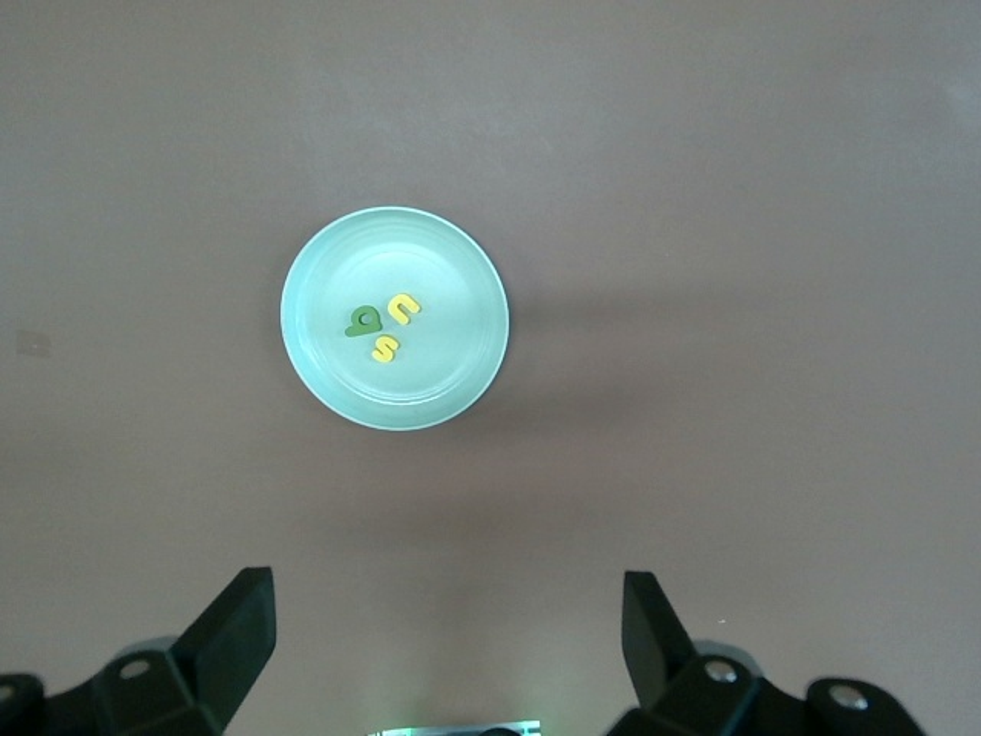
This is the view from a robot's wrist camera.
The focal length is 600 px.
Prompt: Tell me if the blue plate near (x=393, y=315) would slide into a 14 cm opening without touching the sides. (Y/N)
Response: N

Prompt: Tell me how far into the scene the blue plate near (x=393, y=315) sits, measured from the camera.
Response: about 52.8 cm

